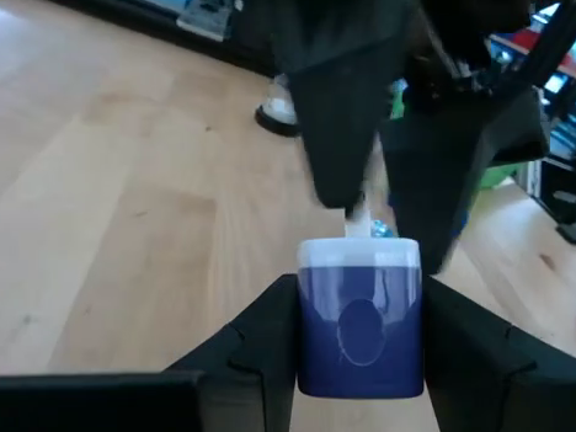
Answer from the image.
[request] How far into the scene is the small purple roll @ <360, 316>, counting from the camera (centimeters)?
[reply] ~8.4 cm
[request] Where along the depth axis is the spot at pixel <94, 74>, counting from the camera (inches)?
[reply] ~12.5 in
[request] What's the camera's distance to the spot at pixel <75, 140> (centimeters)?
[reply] ~23.8 cm
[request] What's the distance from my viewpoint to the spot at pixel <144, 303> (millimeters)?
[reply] ~163 mm
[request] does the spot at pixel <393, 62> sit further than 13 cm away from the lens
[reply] no
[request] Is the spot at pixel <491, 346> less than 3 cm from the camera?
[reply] no
